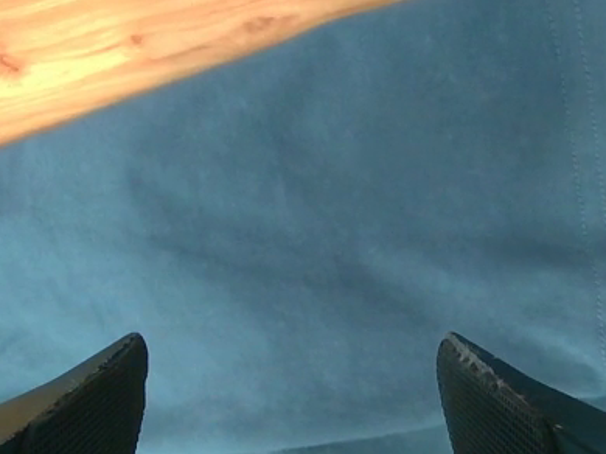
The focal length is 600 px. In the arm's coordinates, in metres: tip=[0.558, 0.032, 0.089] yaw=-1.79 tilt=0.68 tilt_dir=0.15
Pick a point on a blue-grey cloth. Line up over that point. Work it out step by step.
Blue-grey cloth: pixel (431, 167)
Going straight down, the gripper lands at: (342, 287)
Error right in the image ≈ 0.027 m
Error up in the image ≈ 0.040 m
Image right, in the arm's axes = (cos(yaw), sin(yaw)) = (cos(-1.79), sin(-1.79)) = (-0.217, -0.976)
Image up, in the arm's axes = (-sin(yaw), cos(yaw)) = (0.976, -0.217)
Move = error right × image right + error up × image up = 0.027 × (-0.217, -0.976) + 0.040 × (0.976, -0.217) = (0.033, -0.035) m
New position = tip + move = (0.558, 0.032) + (0.033, -0.035) = (0.591, -0.003) m
Distance to move = √(0.033² + (-0.035)²) = 0.048 m
Lined up already (within 0.02 m)? 0.048 ≥ 0.02, so no
